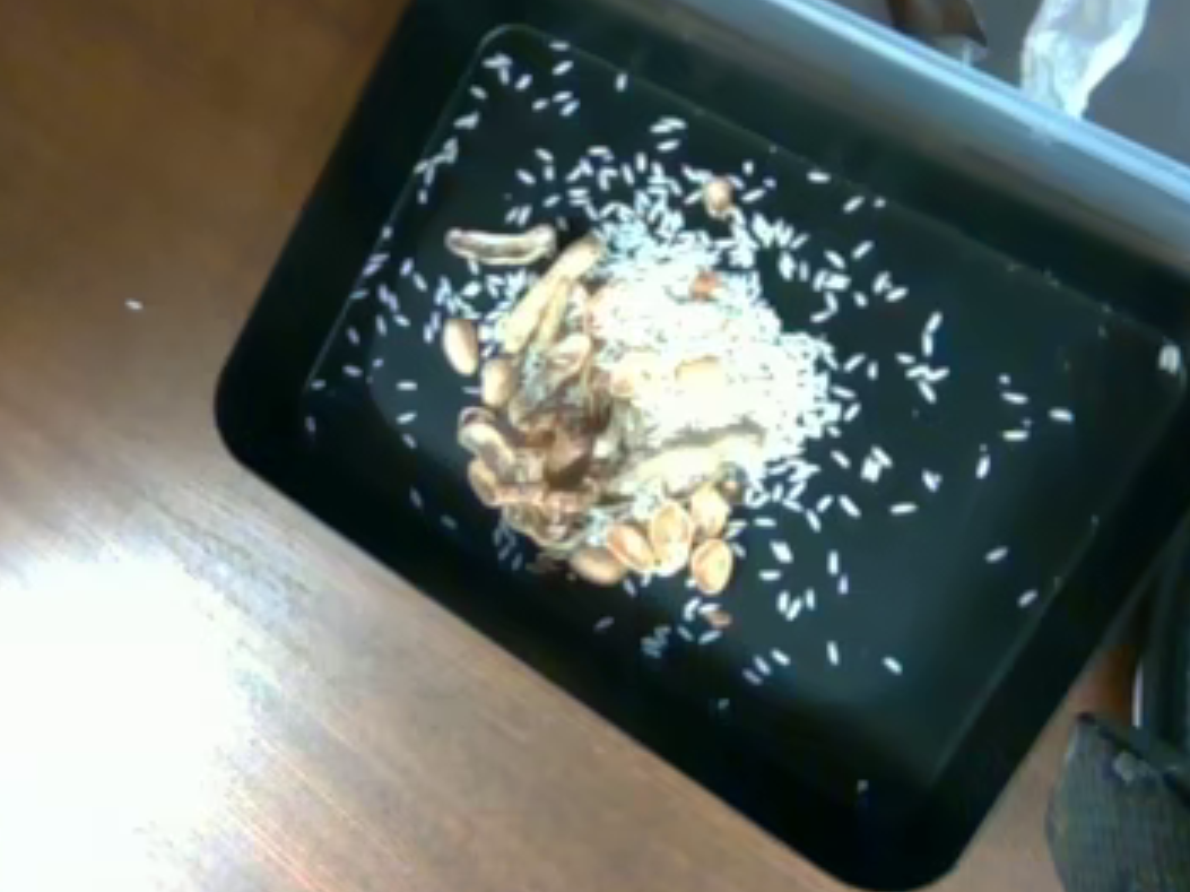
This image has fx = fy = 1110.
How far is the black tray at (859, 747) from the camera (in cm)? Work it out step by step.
True span ≈ 28.2 cm
Edges: (346, 133), (1099, 635)
Span in pixels = √((1099 − 346)² + (635 − 133)²) = 905 px
Depth = focal length × true span / span in pixels = 1110 × 28.2 / 905 = 34.6 cm
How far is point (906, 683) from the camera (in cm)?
33.8
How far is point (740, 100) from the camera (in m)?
0.354
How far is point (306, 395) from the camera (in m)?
0.407
